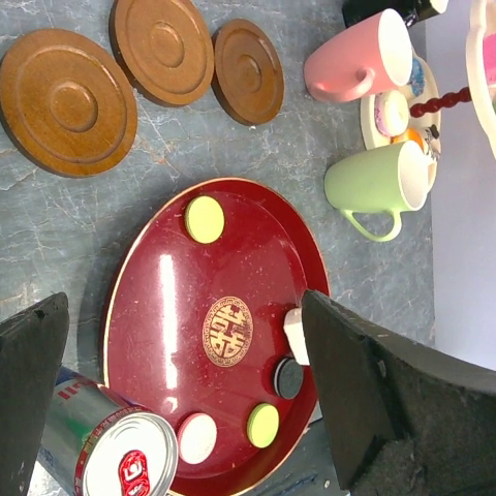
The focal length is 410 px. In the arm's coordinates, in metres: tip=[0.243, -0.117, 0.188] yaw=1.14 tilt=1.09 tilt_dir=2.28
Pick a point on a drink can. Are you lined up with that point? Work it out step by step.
Drink can: pixel (105, 446)
Going straight down, the gripper lands at: (28, 291)
Offset right in the image ≈ -0.005 m, ignoring height (the point only appears right of the landing spot because of the viewpoint)
Offset up in the image ≈ -0.066 m
Image right, in the arm's axes = (cos(yaw), sin(yaw)) = (cos(1.14), sin(1.14)) = (0.418, 0.909)
Image up, in the arm's axes = (-sin(yaw), cos(yaw)) = (-0.909, 0.418)
Move = offset right × image right + offset up × image up = -0.005 × (0.418, 0.909) + (-0.066) × (-0.909, 0.418) = (0.058, -0.032) m
Goal = tip + move = (0.243, -0.117) + (0.058, -0.032) = (0.301, -0.149) m
Distance to move = √(0.058² + (-0.032)²) = 0.066 m
Lined up (within 0.02 m)? 0.066 ≥ 0.02, so no
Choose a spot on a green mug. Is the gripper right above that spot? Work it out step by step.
Green mug: pixel (383, 180)
Going straight down, the gripper lands at: (28, 291)
Offset right in the image ≈ 0.364 m
Offset up in the image ≈ 0.120 m
Image right, in the arm's axes = (cos(yaw), sin(yaw)) = (cos(1.14), sin(1.14)) = (0.418, 0.909)
Image up, in the arm's axes = (-sin(yaw), cos(yaw)) = (-0.909, 0.418)
Move = offset right × image right + offset up × image up = 0.364 × (0.418, 0.909) + 0.120 × (-0.909, 0.418) = (0.043, 0.381) m
Goal = tip + move = (0.243, -0.117) + (0.043, 0.381) = (0.286, 0.264) m
Distance to move = √(0.043² + 0.381²) = 0.383 m
Lined up (within 0.02 m)? 0.383 ≥ 0.02, so no
